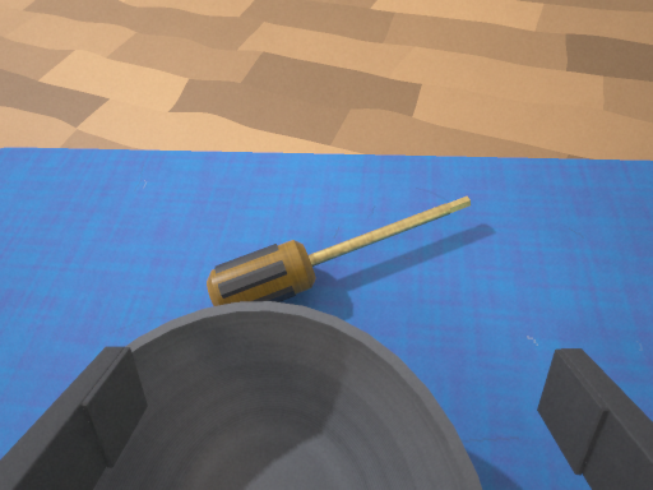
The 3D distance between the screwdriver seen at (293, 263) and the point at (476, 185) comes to 4 inches.
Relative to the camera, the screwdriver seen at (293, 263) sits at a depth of 6 inches.
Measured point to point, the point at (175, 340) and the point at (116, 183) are 5 inches apart.
